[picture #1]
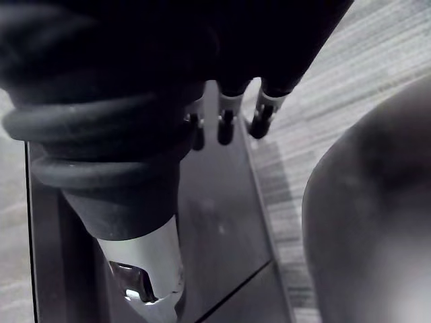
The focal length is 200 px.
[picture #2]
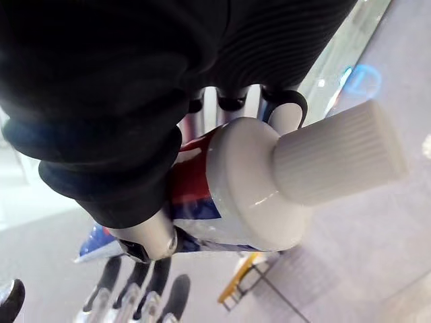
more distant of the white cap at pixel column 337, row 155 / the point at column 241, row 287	the point at column 241, row 287
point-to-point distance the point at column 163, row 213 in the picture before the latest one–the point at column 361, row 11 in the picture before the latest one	0.75 metres
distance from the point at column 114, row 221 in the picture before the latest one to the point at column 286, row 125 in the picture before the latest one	0.64 metres
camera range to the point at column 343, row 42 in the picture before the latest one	0.55 metres
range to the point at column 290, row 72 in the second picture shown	0.08 metres
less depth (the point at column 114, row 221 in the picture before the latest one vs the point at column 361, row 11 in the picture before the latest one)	the point at column 114, row 221 in the picture before the latest one
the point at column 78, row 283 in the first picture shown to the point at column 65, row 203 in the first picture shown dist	0.06 metres
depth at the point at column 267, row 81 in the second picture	0.08 metres
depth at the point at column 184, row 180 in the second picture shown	0.08 metres
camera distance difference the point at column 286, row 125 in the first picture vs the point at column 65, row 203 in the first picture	0.48 metres
